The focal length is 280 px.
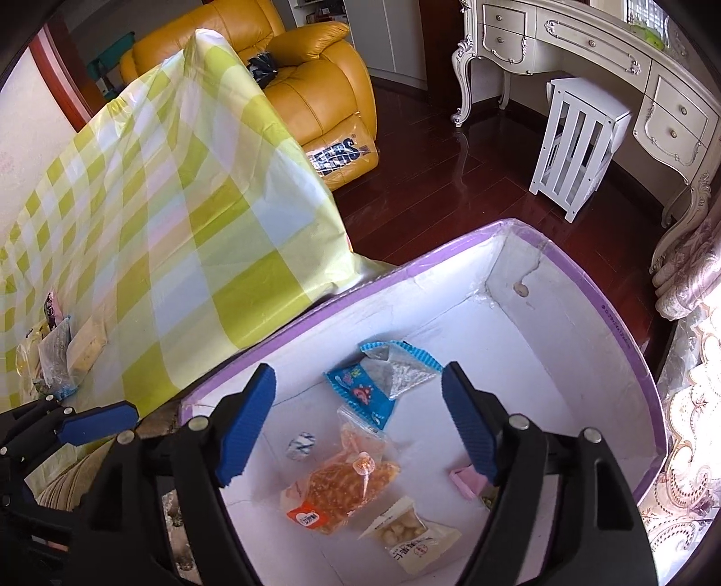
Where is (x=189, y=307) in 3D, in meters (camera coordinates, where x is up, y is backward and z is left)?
(-0.008, -0.172, 0.122)

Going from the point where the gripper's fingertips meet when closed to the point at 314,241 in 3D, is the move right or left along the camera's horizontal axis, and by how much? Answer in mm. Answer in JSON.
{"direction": "left", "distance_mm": 30}

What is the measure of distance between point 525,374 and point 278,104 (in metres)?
0.938

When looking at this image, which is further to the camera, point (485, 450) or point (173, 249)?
point (173, 249)

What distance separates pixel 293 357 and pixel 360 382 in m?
0.064

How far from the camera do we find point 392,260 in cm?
88.6

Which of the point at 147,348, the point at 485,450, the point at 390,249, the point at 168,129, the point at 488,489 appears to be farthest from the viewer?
the point at 390,249

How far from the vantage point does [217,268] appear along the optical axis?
182 millimetres

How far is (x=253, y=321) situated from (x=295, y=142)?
0.130m

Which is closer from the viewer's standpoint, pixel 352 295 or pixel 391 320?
pixel 352 295

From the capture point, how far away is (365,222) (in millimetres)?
971

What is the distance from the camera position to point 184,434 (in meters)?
0.063

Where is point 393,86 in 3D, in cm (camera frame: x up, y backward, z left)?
(150.6, -156.2, -24.2)

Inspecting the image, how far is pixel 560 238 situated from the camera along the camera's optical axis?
31.58 inches

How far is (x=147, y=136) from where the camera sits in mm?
312

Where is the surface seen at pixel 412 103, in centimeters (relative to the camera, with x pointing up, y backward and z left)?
(120.1, -139.2, -32.9)

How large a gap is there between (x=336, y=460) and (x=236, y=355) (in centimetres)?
11.8

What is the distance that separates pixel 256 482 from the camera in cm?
20.0

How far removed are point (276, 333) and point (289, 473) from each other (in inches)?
6.22

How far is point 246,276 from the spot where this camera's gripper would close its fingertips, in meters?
0.101

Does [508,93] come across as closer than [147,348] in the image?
No

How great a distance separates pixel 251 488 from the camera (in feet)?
0.620

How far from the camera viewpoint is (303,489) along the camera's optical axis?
187mm

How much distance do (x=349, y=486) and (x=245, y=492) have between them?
0.301 feet

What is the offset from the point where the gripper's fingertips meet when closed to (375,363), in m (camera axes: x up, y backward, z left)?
(-0.021, -0.104, -0.012)

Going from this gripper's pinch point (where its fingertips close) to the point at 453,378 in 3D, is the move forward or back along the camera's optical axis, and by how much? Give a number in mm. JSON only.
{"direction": "back", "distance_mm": 30}

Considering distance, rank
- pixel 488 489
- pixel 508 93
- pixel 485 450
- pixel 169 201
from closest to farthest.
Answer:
pixel 485 450
pixel 488 489
pixel 169 201
pixel 508 93
